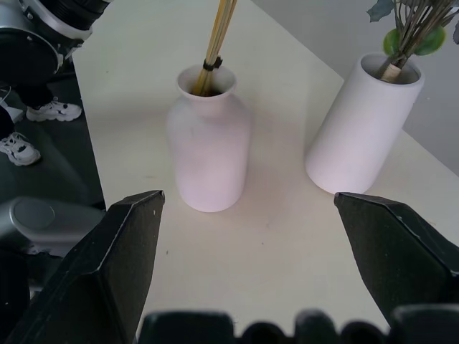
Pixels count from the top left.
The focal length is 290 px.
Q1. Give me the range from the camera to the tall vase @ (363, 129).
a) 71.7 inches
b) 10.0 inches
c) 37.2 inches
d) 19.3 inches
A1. b

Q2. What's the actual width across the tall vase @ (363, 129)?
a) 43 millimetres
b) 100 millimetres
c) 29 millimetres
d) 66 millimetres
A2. d

